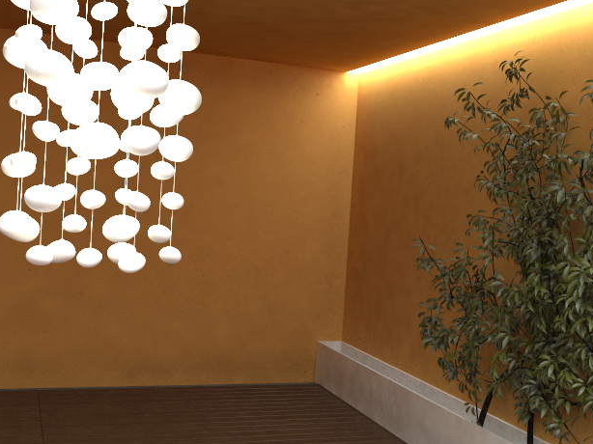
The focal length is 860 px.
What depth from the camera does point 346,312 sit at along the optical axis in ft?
27.1

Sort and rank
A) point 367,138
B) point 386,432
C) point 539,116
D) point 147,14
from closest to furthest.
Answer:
point 147,14
point 539,116
point 386,432
point 367,138

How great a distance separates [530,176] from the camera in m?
4.71

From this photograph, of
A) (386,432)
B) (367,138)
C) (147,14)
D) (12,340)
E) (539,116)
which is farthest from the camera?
(367,138)

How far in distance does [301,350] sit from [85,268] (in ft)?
7.02

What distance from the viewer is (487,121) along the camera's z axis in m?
5.88

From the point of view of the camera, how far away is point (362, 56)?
23.8 ft

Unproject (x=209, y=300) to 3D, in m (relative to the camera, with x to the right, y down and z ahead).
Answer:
(-0.79, 0.72, 7.92)

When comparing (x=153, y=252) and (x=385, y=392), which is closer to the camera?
(x=385, y=392)

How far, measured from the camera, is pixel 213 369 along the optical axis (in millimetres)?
7960

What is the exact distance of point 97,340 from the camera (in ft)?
25.0

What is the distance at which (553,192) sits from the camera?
188 inches

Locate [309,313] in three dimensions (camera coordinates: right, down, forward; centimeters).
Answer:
(13, 87, 822)

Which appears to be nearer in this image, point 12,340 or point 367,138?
point 12,340

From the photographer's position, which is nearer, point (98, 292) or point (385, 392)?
point (385, 392)

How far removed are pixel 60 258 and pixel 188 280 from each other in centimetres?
477

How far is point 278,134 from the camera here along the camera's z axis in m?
8.04

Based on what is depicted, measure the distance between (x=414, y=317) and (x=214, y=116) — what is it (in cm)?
262

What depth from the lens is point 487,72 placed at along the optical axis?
5914 mm

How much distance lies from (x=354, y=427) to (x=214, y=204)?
2.46 metres

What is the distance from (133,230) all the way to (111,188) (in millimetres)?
4767

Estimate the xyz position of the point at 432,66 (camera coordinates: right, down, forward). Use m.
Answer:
(1.08, -1.24, 6.75)

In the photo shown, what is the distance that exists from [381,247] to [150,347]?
2247mm
